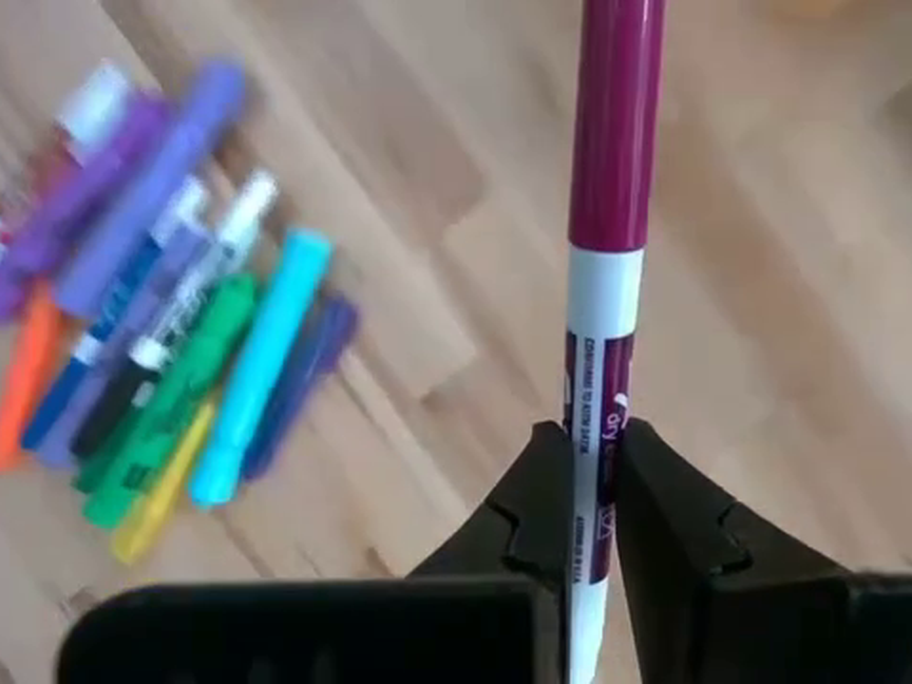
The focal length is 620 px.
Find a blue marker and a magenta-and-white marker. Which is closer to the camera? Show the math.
Blue marker: pixel (187, 206), depth ~ 24.8 cm
Magenta-and-white marker: pixel (622, 31), depth ~ 7.8 cm
Depths: 7.8 < 24.8
Closer: magenta-and-white marker
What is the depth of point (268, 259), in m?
0.258
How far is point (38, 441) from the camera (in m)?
0.255
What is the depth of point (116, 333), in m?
0.250
